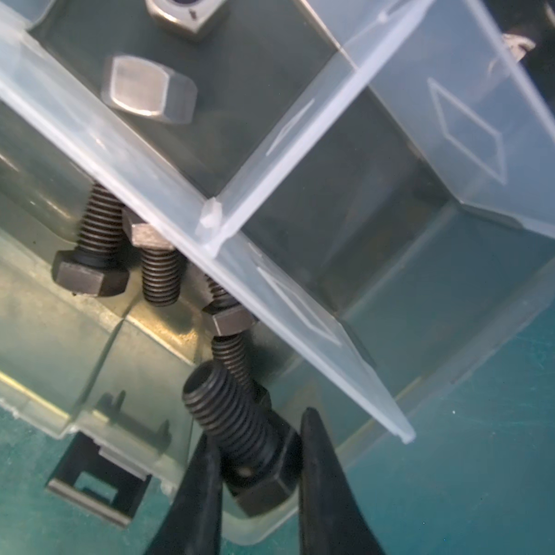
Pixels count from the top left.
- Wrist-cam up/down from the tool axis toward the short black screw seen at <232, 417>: up
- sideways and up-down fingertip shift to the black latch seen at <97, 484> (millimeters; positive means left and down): 42, 3
